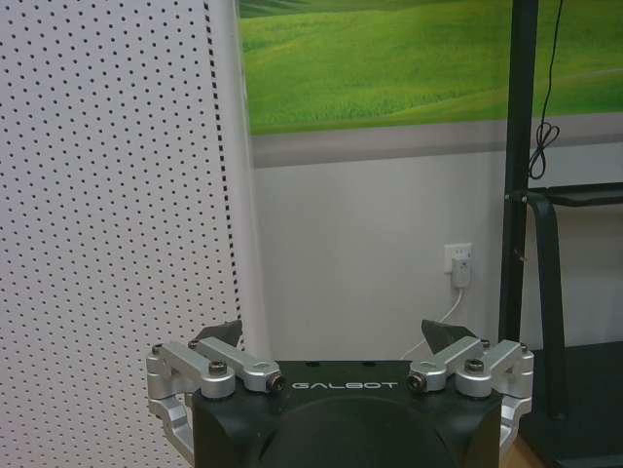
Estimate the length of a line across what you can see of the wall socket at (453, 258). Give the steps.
True span ≈ 7.8 cm
Edge pixels: (444, 258), (471, 258)
Span in pixels = 471 - 444 = 27 px
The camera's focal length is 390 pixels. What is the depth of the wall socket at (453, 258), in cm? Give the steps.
Depth = focal length * true span / span in pixels = 390 * 7.8 / 27 = 112.7 cm
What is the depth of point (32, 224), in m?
0.527
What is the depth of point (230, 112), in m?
0.535
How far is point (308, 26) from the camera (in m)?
0.958
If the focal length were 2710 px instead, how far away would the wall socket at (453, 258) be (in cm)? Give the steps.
Depth = focal length * true span / span in pixels = 2710 * 7.8 / 27 = 782.9 cm
